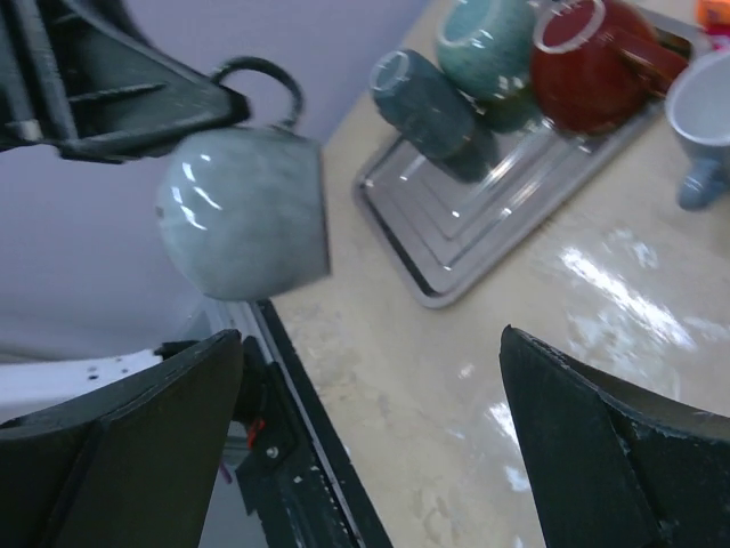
Question: If some code reports x(the blue-grey mug near (698, 97)) > x(the dark grey mug near (416, 99)) for this photo, which way across the image, left or right, does its x-axis run?
A. right
B. left
Answer: A

Question: In the OpenGL convention, where the camera looks down the negative z axis, which object has a z value nearer to zero, the dark grey mug near (416, 99) or the blue-grey mug near (698, 97)?
A. the dark grey mug
B. the blue-grey mug
Answer: B

Question: Which horizontal direction in the image must a gripper holding the dark grey mug near (416, 99) go to deliver it to the red mug near (599, 63), left or right?
A. right
B. left
Answer: A

Question: If the speckled grey mug near (240, 196) drifted to the left in the image and the blue-grey mug near (698, 97) didn't move, would the two get closer horizontally?
A. no
B. yes
Answer: A

Question: Gust hitting the speckled grey mug near (240, 196) on its centre-facing side: would it move right or left in the photo?
A. right
B. left
Answer: B

